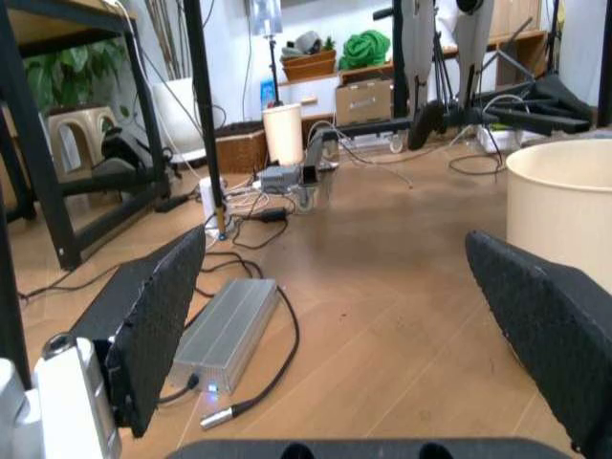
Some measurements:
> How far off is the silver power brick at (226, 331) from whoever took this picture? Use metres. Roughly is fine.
0.63 metres
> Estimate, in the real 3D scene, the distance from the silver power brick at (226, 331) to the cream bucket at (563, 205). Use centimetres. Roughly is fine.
57 centimetres
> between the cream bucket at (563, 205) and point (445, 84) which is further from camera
point (445, 84)
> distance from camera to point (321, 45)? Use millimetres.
2244 millimetres
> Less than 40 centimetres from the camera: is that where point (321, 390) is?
no
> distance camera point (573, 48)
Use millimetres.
1779 millimetres
